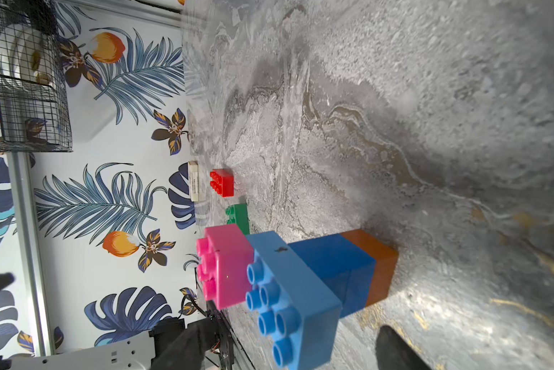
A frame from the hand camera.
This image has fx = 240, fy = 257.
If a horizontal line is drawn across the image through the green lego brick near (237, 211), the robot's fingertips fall below it.
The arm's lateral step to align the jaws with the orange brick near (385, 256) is 5.3 centimetres right.
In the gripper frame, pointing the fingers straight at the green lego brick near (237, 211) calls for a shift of 7.7 centimetres left and 7.3 centimetres down.
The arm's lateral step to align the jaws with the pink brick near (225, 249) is 3.4 centimetres left.
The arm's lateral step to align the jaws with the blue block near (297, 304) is 0.2 centimetres right.
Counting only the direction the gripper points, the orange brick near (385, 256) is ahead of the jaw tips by 4.8 centimetres.
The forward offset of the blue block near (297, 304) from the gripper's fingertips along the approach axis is 0.6 centimetres.
